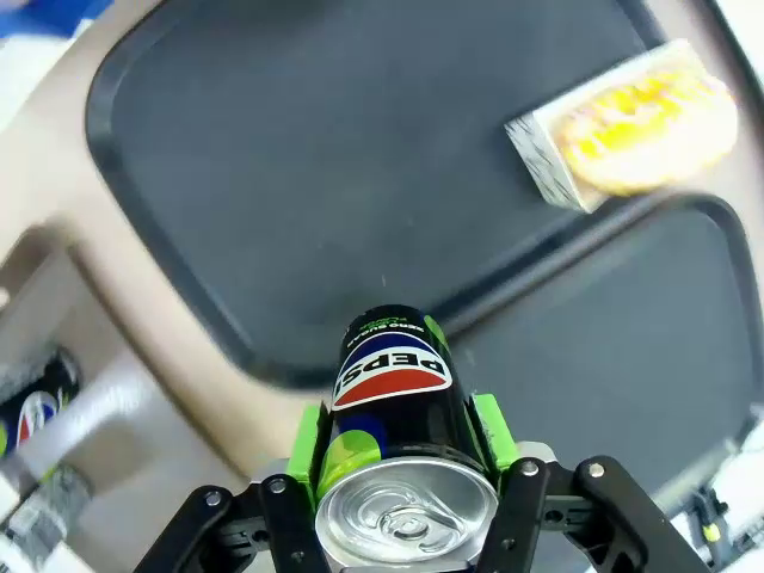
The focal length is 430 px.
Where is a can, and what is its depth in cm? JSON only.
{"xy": [407, 494], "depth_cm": 10.1}
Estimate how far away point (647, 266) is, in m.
0.245
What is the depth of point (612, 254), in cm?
24.4
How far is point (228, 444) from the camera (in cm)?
28.7
